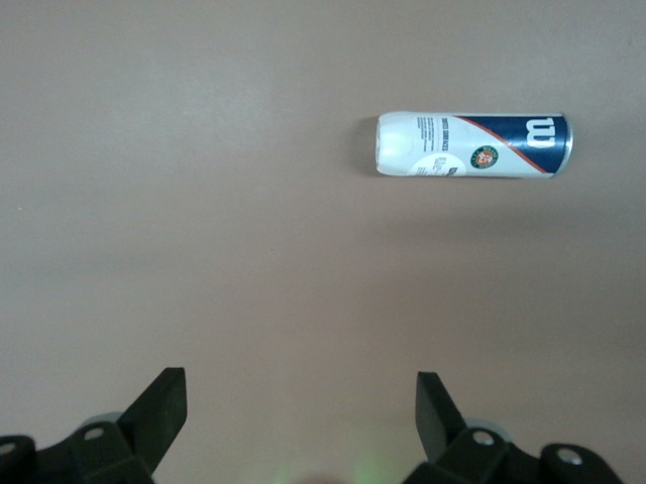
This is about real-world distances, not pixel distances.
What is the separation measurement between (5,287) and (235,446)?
446 millimetres

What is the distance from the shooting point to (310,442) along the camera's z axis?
0.658 metres

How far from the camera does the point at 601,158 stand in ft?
1.646

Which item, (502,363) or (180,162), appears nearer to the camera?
(180,162)

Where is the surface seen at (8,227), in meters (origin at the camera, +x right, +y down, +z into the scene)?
(-0.466, -0.028, 0.569)

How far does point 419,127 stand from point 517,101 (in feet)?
0.496

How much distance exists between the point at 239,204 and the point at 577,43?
0.466 meters

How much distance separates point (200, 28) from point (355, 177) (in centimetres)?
26.7

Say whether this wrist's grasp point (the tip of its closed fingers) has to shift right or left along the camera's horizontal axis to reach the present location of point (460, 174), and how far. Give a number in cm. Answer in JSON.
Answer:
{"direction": "right", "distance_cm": 17.1}

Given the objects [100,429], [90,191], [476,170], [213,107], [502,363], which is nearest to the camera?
[100,429]

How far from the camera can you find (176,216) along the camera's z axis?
0.551 metres

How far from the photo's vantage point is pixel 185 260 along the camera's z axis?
571 mm

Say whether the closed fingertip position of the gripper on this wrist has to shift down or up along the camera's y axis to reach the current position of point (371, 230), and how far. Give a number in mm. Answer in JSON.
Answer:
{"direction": "up", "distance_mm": 84}

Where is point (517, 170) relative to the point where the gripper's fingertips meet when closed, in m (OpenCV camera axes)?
(0.232, -0.150, 0.287)

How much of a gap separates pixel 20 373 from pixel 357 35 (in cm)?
74.1

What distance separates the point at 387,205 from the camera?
0.532m

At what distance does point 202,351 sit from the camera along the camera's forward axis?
0.616m

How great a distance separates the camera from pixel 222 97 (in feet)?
1.642

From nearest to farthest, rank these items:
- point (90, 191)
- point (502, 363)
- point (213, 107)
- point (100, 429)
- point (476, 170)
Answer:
point (100, 429)
point (476, 170)
point (213, 107)
point (90, 191)
point (502, 363)

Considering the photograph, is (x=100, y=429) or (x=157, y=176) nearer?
(x=100, y=429)

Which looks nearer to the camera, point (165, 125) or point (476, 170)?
point (476, 170)

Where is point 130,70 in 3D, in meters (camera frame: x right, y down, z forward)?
(-0.250, -0.226, 0.496)

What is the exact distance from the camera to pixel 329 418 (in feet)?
2.106

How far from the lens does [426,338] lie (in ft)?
1.933

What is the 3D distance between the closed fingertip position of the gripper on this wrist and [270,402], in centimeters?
51.9

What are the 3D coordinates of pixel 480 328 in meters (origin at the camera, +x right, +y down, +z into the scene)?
(0.230, 0.122, 0.580)

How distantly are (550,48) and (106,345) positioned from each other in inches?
29.70
